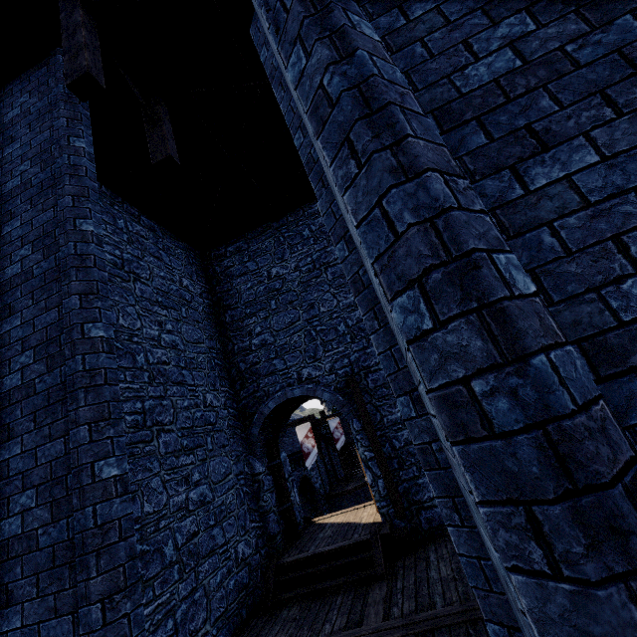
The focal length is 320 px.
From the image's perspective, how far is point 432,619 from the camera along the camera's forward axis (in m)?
4.58

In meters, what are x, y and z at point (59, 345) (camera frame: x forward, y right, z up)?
(3.57, -2.90, -0.31)

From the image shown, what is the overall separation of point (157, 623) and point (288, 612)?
8.46ft

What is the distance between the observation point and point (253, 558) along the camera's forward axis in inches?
293

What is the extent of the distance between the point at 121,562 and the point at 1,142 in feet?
20.6

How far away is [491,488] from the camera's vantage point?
1.00 meters

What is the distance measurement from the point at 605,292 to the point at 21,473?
500 centimetres

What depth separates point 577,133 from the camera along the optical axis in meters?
1.63

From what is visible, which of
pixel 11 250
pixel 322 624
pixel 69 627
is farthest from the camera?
pixel 322 624

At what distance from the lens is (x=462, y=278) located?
1079 mm

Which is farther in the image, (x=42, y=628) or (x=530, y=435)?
(x=42, y=628)

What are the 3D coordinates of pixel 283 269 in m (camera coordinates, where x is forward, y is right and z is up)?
(10.28, -1.14, 1.59)

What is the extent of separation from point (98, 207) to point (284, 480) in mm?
8316

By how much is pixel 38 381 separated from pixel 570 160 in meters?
5.00

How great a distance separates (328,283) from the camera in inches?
383

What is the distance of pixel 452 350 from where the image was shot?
42.1 inches

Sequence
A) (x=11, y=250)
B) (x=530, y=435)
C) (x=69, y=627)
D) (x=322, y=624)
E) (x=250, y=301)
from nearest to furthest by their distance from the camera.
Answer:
(x=530, y=435), (x=69, y=627), (x=11, y=250), (x=322, y=624), (x=250, y=301)

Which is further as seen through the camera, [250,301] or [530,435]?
[250,301]

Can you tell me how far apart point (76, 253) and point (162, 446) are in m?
4.02

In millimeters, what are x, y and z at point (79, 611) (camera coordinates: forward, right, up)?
(2691, -2023, -2477)

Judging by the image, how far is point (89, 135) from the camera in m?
4.84

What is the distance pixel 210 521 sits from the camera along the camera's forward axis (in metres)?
6.62

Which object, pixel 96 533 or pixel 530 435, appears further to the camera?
pixel 96 533
